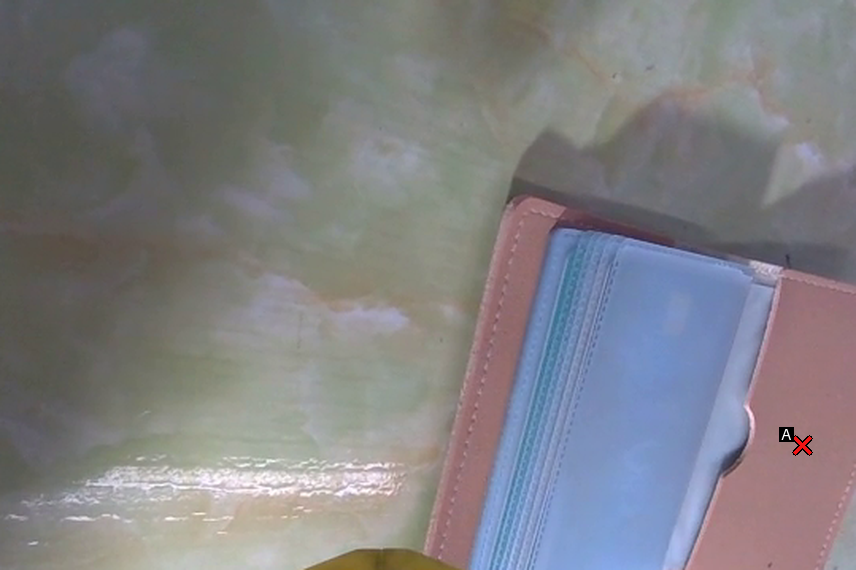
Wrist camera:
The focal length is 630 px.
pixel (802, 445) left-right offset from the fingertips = 0.133 m to the right
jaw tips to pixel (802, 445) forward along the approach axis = 0.089 m
